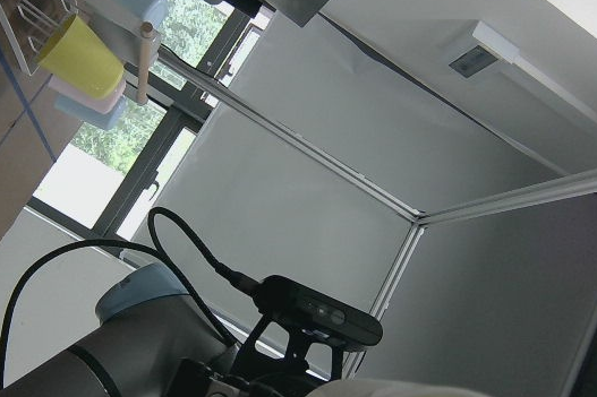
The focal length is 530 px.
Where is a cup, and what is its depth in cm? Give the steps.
Location: (74, 54)
Edges: (64, 80), (102, 42)
Apparent span = √((102 − 64)² + (80 − 42)²) = 54 px
Physical span ≈ 6.3 cm
Distance = focal length × physical span ÷ apparent span = 530 × 6.3 ÷ 54 = 61.8 cm
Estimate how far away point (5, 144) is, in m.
0.906
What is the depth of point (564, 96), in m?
2.508
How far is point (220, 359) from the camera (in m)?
0.441
